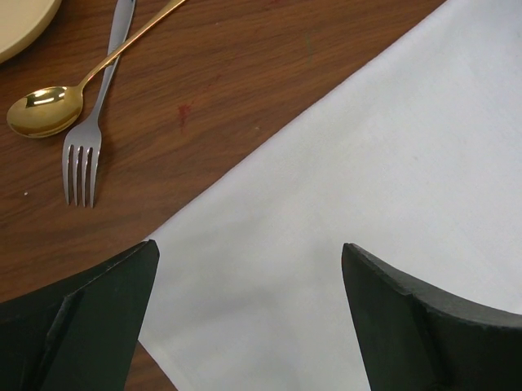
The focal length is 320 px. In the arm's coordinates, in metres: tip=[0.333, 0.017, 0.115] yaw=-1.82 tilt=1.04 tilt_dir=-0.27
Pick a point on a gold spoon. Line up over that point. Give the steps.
Gold spoon: pixel (46, 112)
Going straight down, the gripper lands at: (249, 254)
Error right in the picture ≈ -0.149 m
Error up in the picture ≈ 0.101 m
Picture right, in the arm's axes = (cos(yaw), sin(yaw)) = (cos(-1.82), sin(-1.82)) = (-0.247, -0.969)
Picture up, in the arm's axes = (-sin(yaw), cos(yaw)) = (0.969, -0.247)
Move = error right * picture right + error up * picture up = -0.149 * (-0.247, -0.969) + 0.101 * (0.969, -0.247) = (0.135, 0.119) m
Target = tip + move = (0.333, 0.017) + (0.135, 0.119) = (0.468, 0.136) m
Length of the move = sqrt(0.135^2 + 0.119^2) = 0.180 m
Already lined up (within 0.02 m)? 0.180 >= 0.02, so no
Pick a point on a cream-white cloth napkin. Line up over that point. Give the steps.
Cream-white cloth napkin: pixel (401, 166)
Going straight down, the gripper lands at: (249, 254)
Error right in the picture ≈ 0.129 m
Error up in the picture ≈ 0.074 m
Picture right, in the arm's axes = (cos(yaw), sin(yaw)) = (cos(-1.82), sin(-1.82)) = (-0.247, -0.969)
Picture up, in the arm's axes = (-sin(yaw), cos(yaw)) = (0.969, -0.247)
Move = error right * picture right + error up * picture up = 0.129 * (-0.247, -0.969) + 0.074 * (0.969, -0.247) = (0.040, -0.143) m
Target = tip + move = (0.333, 0.017) + (0.040, -0.143) = (0.373, -0.126) m
Length of the move = sqrt(0.040^2 + (-0.143)^2) = 0.148 m
Already lined up (within 0.02 m)? 0.148 >= 0.02, so no
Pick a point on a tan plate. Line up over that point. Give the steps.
Tan plate: pixel (24, 18)
Going straight down, the gripper lands at: (249, 254)
Error right in the picture ≈ -0.177 m
Error up in the picture ≈ 0.181 m
Picture right, in the arm's axes = (cos(yaw), sin(yaw)) = (cos(-1.82), sin(-1.82)) = (-0.247, -0.969)
Picture up, in the arm's axes = (-sin(yaw), cos(yaw)) = (0.969, -0.247)
Move = error right * picture right + error up * picture up = -0.177 * (-0.247, -0.969) + 0.181 * (0.969, -0.247) = (0.219, 0.127) m
Target = tip + move = (0.333, 0.017) + (0.219, 0.127) = (0.552, 0.144) m
Length of the move = sqrt(0.219^2 + 0.127^2) = 0.253 m
Already lined up (within 0.02 m)? 0.253 >= 0.02, so no
